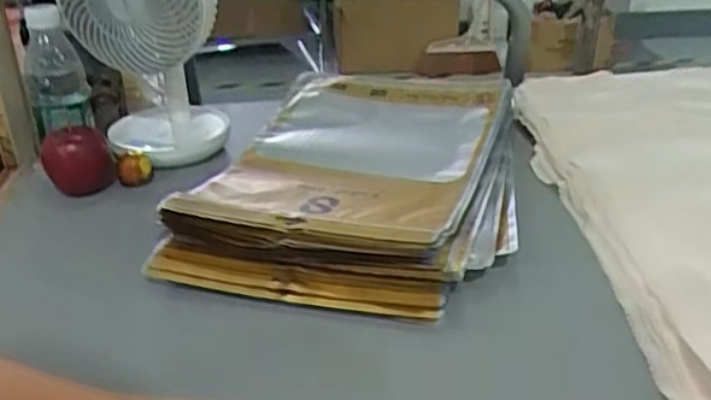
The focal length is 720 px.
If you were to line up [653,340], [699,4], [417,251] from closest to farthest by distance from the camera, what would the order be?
[653,340] < [417,251] < [699,4]

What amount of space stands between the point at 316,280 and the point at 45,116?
1.178ft

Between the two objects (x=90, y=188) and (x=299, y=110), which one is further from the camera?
(x=299, y=110)

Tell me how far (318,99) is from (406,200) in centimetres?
21.7

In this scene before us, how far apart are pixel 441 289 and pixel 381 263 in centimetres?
5.0

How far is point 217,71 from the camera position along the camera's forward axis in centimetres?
278.5

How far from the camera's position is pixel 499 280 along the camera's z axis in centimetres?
61.0

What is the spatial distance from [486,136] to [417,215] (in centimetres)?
17.7

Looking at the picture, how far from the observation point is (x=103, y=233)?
2.406ft

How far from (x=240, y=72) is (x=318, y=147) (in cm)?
205.6

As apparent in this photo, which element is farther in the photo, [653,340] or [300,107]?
[300,107]

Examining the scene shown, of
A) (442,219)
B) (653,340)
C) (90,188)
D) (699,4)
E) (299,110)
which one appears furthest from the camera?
(699,4)

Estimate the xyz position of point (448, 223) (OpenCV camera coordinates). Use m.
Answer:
(0.077, 0.019, 0.595)

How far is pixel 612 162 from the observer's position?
26.86 inches

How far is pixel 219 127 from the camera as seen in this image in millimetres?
792

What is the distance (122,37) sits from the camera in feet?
2.400

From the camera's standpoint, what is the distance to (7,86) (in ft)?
2.579

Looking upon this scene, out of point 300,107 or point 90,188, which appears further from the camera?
point 300,107

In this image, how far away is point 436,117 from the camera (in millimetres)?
834

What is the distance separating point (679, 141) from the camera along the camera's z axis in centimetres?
72.6

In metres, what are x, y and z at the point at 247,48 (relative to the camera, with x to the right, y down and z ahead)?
(-0.388, -0.544, 2.597)

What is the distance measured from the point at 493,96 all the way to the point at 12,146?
0.539m

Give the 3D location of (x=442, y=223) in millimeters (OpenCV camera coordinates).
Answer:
(72, 19, 593)
